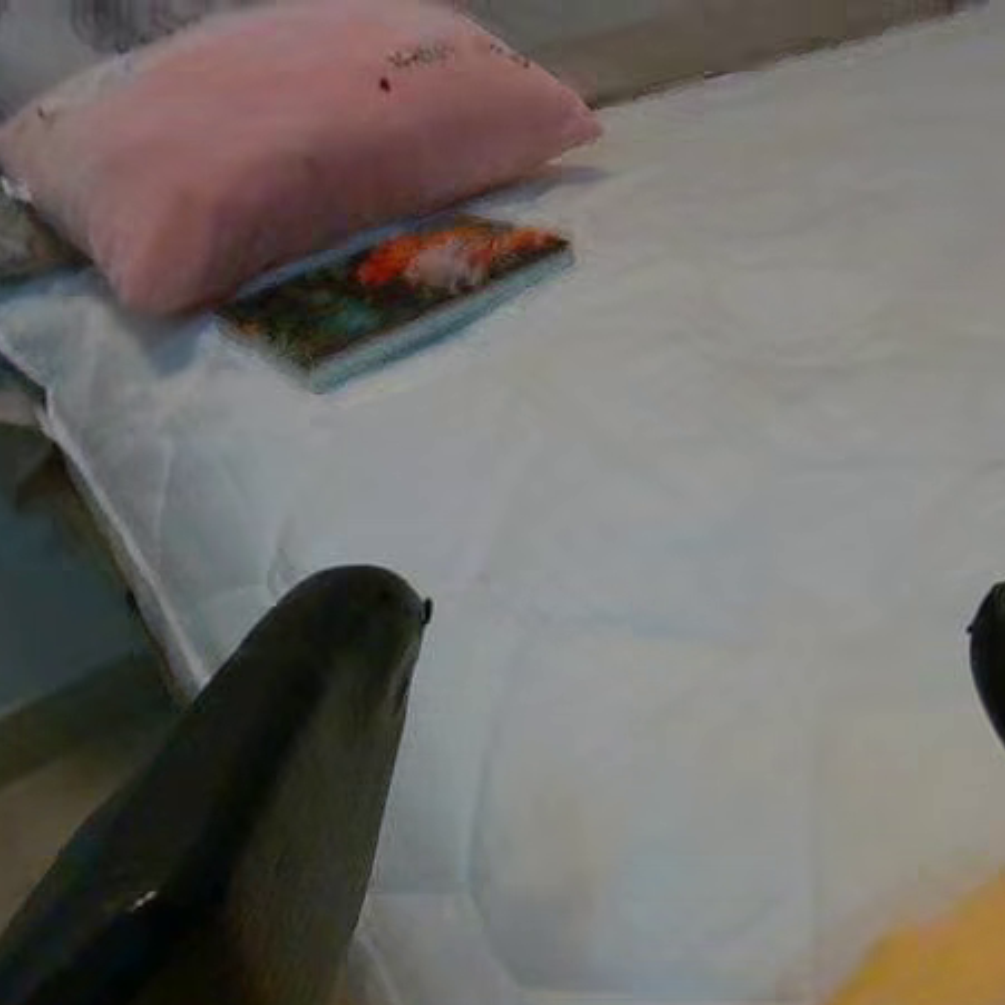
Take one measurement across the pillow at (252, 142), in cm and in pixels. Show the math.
True span ≈ 34.0 cm
Edge pixels: (55, 222), (499, 43)
Span in pixels = √((499 − 55)² + (222 − 43)²) = 479 px
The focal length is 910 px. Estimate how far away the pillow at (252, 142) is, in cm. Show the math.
Distance from the camera = focal length × true span / span in pixels = 910 × 34.0 / 479 = 64.6 cm
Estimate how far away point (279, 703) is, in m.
0.07
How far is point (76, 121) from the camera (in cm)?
59.9
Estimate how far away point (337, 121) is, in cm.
61.3
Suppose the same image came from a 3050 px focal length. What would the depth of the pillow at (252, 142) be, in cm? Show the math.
Distance from the camera = focal length × true span / span in pixels = 3050 × 34.0 / 479 = 216.5 cm
